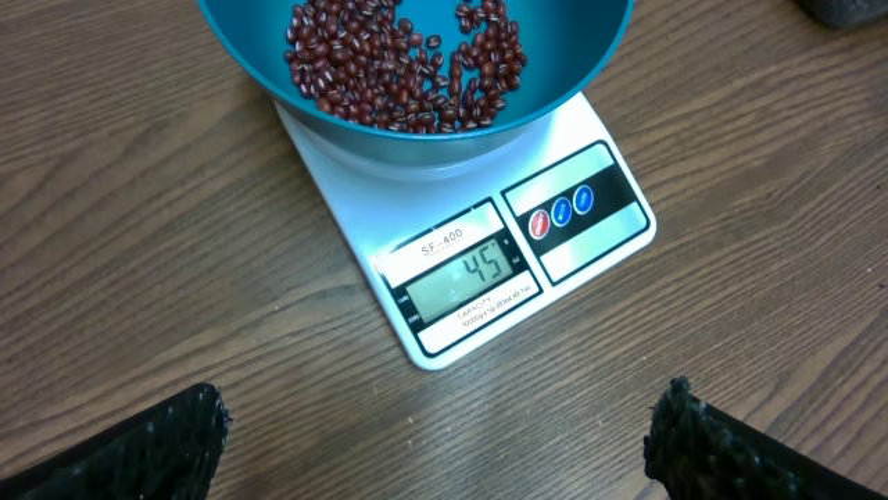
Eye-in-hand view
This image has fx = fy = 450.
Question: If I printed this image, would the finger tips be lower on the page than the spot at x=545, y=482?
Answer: no

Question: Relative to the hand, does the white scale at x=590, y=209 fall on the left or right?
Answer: right

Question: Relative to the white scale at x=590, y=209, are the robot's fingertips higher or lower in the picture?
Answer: lower

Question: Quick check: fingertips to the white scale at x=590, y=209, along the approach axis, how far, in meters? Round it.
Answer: 0.15

